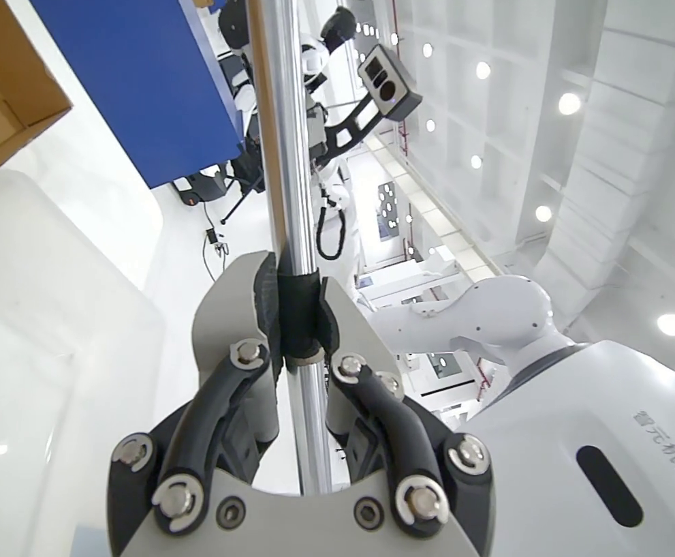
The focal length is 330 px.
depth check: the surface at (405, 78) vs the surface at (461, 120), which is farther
The surface at (461, 120).
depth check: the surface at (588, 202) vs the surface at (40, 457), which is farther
The surface at (588, 202).
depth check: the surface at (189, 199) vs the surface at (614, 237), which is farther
The surface at (614, 237).
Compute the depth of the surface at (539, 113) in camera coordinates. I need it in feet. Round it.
16 feet.
